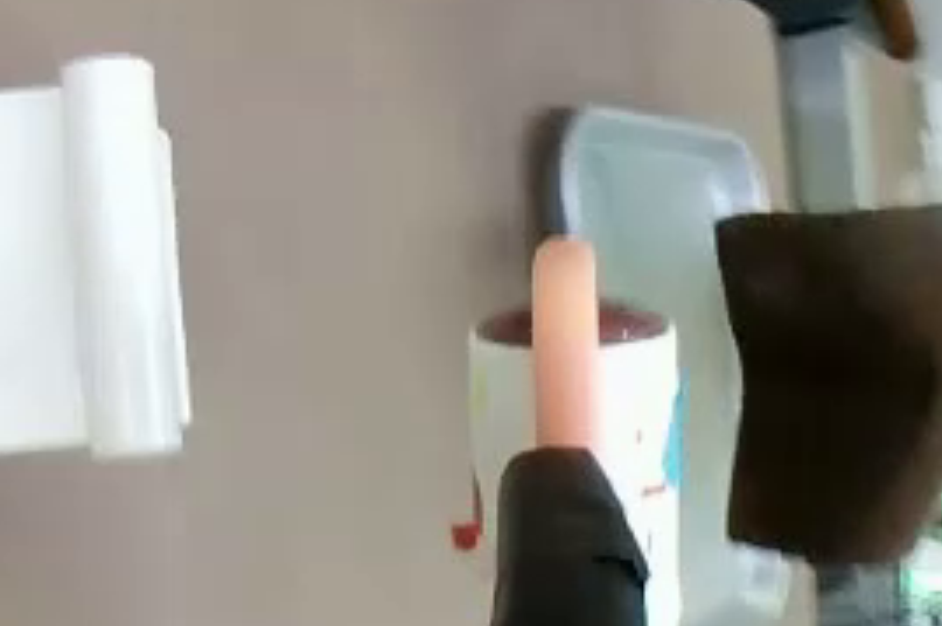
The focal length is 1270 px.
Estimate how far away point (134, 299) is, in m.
0.331
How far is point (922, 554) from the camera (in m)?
1.929
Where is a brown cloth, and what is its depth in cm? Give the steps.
Location: (859, 319)
Opposite edges: (852, 214), (866, 560)
Size in the image = √((866 - 852)² + (560 - 214)²) = 346 px
Actual size ≈ 15.5 cm
Depth = focal length · actual size / size in the image = 1270 · 15.5 / 346 = 56.9 cm
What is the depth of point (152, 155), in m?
0.333
